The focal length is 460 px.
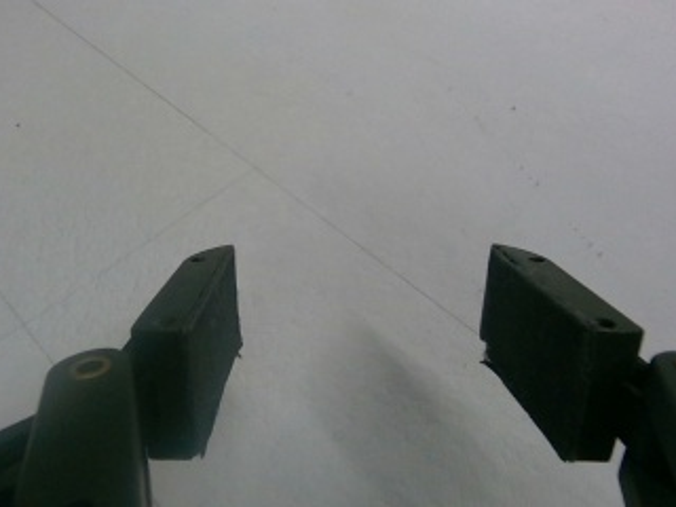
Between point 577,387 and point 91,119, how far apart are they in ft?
0.642

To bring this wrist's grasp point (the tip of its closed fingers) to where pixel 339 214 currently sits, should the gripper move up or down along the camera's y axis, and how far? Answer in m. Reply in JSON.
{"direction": "up", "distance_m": 0.021}

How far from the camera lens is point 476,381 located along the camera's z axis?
13.5cm

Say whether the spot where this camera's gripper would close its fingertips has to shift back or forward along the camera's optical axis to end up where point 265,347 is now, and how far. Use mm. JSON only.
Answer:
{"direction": "forward", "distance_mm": 23}

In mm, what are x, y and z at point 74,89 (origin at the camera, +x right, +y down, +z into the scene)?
(-116, -72, 196)

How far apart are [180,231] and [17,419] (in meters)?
0.072

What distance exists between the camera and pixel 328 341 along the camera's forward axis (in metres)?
0.139

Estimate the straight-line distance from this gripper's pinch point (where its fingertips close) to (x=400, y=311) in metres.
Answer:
0.039

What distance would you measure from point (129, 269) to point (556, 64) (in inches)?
8.60

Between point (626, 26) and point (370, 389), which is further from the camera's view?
point (626, 26)

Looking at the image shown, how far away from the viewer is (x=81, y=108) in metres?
0.189

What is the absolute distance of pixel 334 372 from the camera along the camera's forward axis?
133mm

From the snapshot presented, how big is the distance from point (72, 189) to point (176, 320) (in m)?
0.124

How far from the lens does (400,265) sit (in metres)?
0.156

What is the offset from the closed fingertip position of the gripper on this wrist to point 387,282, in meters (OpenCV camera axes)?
(0.012, 0.003, 0.039)

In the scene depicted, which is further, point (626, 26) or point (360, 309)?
point (626, 26)

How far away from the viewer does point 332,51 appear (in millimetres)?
224

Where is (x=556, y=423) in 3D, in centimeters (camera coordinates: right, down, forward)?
(3.7, 2.9, 7.8)

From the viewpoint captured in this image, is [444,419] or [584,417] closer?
[584,417]

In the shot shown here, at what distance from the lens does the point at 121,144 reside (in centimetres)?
17.9

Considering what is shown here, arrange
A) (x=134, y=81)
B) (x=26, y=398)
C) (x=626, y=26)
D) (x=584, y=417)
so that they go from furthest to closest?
1. (x=626, y=26)
2. (x=134, y=81)
3. (x=26, y=398)
4. (x=584, y=417)

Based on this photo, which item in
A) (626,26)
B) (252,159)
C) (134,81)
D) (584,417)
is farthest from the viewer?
(626,26)

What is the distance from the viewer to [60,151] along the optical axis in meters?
0.175

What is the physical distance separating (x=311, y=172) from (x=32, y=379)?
0.114 meters

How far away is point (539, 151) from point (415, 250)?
0.078 meters

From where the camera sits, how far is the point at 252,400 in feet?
0.417

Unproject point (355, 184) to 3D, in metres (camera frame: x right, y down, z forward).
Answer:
(0.007, -0.026, 0.175)
